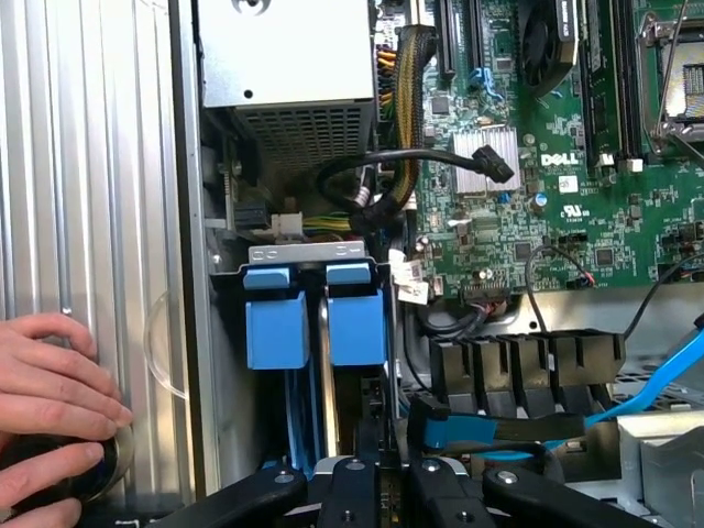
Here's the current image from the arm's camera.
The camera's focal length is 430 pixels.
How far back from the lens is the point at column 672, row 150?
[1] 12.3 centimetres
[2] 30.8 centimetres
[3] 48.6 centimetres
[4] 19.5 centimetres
[2]
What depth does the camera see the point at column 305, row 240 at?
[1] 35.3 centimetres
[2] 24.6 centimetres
[2]
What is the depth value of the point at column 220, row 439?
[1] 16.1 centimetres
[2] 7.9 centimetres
[1]
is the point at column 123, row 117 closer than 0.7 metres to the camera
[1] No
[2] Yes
[2]
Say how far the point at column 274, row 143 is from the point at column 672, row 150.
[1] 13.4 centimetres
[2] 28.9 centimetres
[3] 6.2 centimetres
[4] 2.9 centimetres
[2]
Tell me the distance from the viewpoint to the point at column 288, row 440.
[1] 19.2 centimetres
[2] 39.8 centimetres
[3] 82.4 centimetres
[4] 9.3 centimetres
[1]
